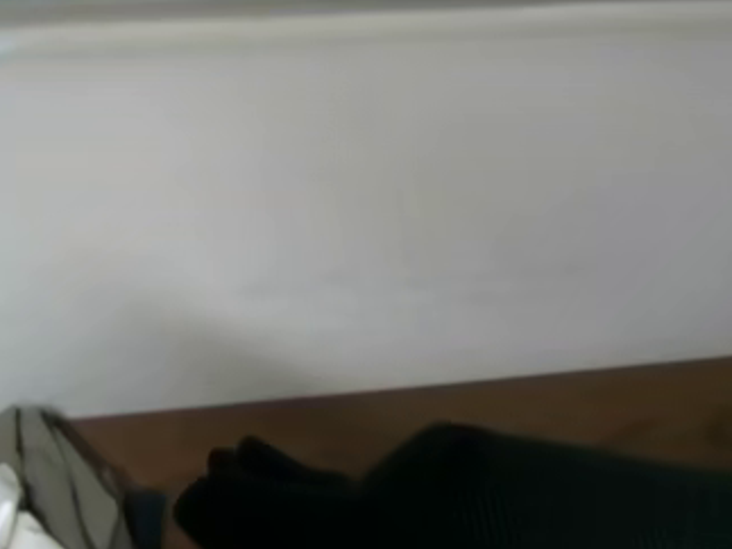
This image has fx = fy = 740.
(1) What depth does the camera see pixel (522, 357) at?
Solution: About 732 millimeters.
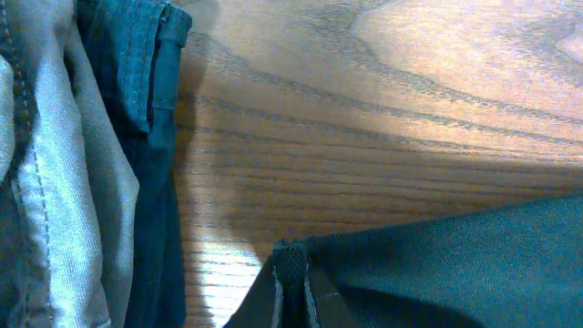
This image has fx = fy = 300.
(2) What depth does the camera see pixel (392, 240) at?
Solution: About 140 millimeters.
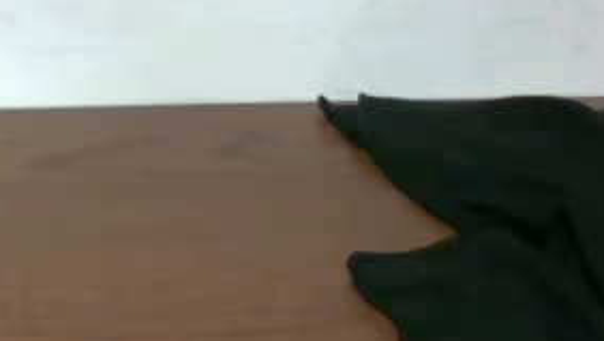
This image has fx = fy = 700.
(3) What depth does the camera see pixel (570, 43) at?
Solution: About 617 millimeters.
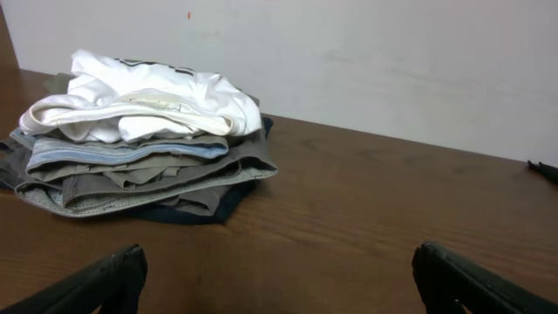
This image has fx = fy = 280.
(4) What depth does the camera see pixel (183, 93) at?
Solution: About 367 millimeters.
